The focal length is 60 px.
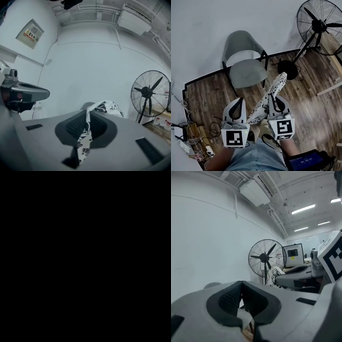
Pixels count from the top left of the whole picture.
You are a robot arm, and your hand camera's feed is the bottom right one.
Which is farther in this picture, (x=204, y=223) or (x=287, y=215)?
(x=287, y=215)

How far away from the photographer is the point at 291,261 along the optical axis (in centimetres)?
131.7

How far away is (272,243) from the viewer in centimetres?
125.3

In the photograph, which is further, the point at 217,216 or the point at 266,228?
the point at 266,228

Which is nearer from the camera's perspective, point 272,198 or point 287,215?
point 272,198

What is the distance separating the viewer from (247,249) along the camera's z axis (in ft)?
4.657

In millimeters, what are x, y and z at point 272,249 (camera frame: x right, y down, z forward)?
(311, -135, 1247)

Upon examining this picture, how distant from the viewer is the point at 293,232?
19.165 ft

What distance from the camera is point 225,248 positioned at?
0.950 m

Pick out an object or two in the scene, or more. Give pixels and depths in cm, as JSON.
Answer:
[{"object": "cushion", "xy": [275, 274], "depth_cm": 20.3}, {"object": "chair", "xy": [212, 284], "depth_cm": 64.1}]

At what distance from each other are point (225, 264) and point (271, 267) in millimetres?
860

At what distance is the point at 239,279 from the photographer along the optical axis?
1132mm

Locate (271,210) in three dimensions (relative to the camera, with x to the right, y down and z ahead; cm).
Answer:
(72.9, -190.4, 224.7)

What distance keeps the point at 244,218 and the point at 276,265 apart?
143.4 cm

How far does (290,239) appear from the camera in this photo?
6067 millimetres

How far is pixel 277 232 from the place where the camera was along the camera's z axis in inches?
173.58

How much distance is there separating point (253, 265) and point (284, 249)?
2.528ft

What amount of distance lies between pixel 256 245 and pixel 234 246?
19.24 inches
